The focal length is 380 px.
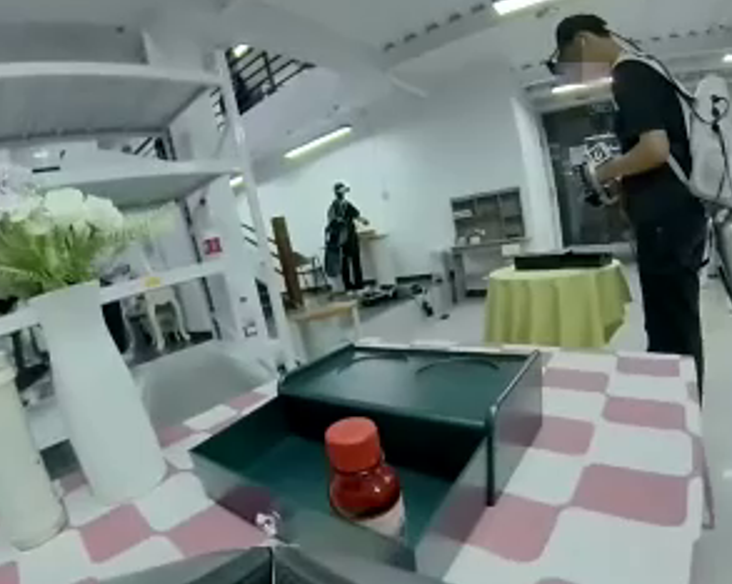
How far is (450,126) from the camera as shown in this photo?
476.5 cm

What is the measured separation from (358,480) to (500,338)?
1.664 m

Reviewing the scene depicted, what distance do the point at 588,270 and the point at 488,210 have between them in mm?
3328

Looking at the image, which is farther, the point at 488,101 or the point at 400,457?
the point at 488,101

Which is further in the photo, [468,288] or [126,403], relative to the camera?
[468,288]

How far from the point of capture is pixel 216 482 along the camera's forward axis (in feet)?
0.938

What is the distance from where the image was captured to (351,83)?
15.050ft

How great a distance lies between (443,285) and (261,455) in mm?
4588

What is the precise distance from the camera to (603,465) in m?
0.292

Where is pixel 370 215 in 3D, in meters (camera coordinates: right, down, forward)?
(0.084, -1.085, 5.489)

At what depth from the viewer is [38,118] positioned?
4.052ft

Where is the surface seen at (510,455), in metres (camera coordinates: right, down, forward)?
(0.124, 0.130, 0.294)

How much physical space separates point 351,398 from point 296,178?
601.8 cm

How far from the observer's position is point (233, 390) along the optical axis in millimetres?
872

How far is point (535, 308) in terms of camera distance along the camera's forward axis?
5.221ft

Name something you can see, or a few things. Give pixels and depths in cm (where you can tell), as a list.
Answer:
- box [458,383]: 35.2 cm
- person [658,203]
- bottle [358,472]: 19.5 cm

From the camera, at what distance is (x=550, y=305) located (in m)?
1.561

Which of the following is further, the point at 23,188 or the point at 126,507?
the point at 126,507
